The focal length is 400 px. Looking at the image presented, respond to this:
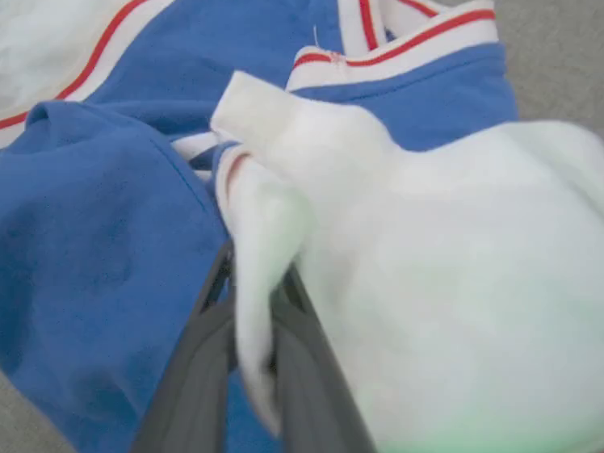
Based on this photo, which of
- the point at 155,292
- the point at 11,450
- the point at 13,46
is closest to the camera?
the point at 155,292

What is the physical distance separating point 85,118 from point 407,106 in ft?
0.42

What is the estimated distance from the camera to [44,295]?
134 millimetres

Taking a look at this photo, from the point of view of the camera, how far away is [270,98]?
14.3 cm

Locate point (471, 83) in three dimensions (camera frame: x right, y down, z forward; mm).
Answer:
(67, -57, 162)

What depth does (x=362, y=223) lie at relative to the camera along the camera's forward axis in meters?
0.14

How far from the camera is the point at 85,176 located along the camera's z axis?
13.5 centimetres

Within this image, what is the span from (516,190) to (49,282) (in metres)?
0.16

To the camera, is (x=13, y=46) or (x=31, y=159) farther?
(x=13, y=46)

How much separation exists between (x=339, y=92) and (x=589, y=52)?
131 mm

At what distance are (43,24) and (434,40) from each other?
194mm

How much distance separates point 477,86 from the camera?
16.2cm

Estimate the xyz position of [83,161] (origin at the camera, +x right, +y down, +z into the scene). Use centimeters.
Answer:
(-8.0, -2.4, 13.7)

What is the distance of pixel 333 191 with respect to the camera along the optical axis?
0.453 feet

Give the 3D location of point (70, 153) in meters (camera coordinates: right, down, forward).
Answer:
(-0.086, -0.027, 0.138)

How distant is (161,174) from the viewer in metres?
0.14

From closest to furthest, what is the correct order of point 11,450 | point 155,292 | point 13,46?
point 155,292 < point 11,450 < point 13,46

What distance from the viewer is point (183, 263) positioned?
13.2cm

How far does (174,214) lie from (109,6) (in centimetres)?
13.6

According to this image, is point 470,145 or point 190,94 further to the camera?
point 190,94

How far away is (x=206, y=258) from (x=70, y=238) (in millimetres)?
52

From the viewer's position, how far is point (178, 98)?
16.9cm

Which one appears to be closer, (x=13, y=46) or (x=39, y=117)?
(x=39, y=117)
